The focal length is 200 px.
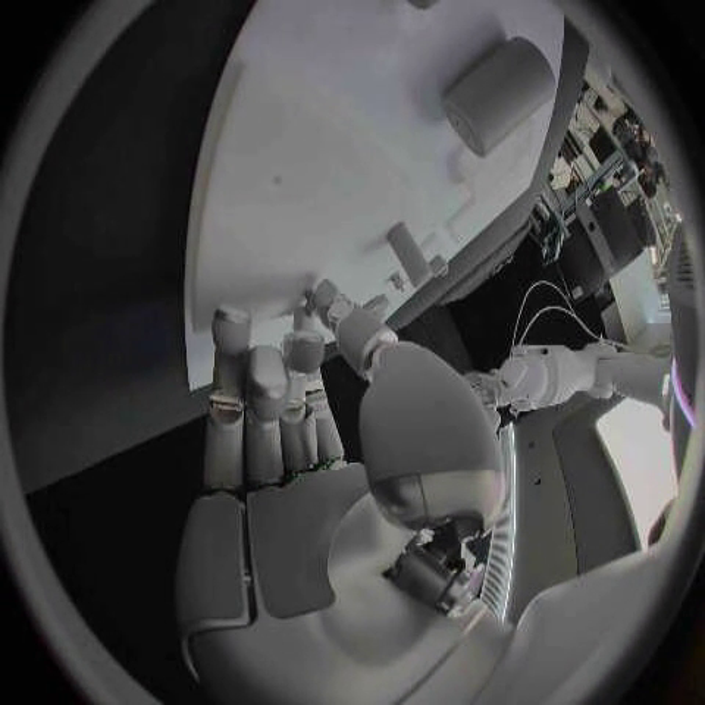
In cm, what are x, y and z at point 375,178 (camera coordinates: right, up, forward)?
(1.5, 7.2, 8.8)

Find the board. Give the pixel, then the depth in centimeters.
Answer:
(323, 147), 6.0 centimeters

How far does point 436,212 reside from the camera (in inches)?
6.27

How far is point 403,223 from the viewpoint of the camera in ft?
0.413

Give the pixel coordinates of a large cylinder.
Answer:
(498, 91)

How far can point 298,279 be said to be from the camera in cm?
12.1

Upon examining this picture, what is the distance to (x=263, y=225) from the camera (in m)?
0.073

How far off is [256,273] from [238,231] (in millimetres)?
27

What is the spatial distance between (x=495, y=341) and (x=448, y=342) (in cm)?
113.6

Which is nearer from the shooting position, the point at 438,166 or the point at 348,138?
the point at 348,138

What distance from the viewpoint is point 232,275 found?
8.3 centimetres

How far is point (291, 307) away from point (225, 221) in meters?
0.085

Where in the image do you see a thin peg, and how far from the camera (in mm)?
[404, 244], 124 mm

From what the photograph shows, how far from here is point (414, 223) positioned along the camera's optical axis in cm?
15.9

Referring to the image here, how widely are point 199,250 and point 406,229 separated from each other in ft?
0.407

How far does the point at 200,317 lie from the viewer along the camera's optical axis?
0.088m

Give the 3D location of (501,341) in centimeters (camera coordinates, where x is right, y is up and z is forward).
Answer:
(259.3, 12.1, 270.6)

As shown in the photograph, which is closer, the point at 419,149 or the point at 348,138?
the point at 348,138

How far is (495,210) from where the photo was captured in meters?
0.232

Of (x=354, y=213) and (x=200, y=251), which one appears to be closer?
(x=200, y=251)
